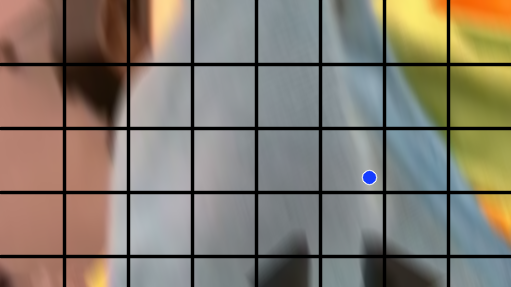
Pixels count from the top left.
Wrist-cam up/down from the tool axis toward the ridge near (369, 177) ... up
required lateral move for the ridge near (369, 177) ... right
